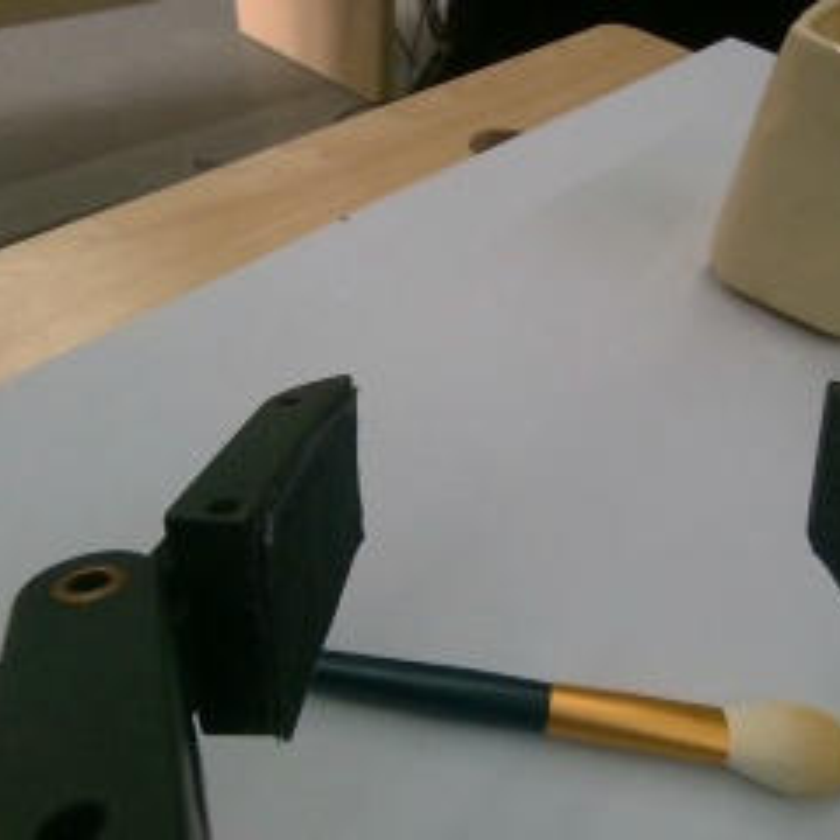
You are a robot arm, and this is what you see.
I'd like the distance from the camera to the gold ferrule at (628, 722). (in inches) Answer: Its depth is about 8 inches.
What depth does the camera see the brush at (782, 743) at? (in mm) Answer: Roughly 189 millimeters.
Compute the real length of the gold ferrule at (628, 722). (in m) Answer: Maybe 0.04 meters.
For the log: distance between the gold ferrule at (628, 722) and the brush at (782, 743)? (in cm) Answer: roughly 4 centimeters
